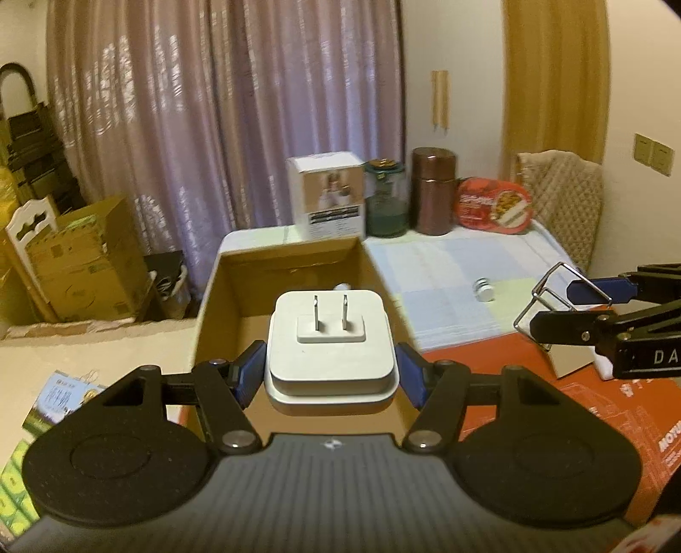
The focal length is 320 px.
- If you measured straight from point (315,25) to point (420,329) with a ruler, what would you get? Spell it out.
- One thousand four hundred six millimetres.
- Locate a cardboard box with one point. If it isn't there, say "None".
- (294,255)
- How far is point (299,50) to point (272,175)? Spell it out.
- Six hundred thirty-four millimetres.
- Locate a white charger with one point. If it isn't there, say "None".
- (330,340)
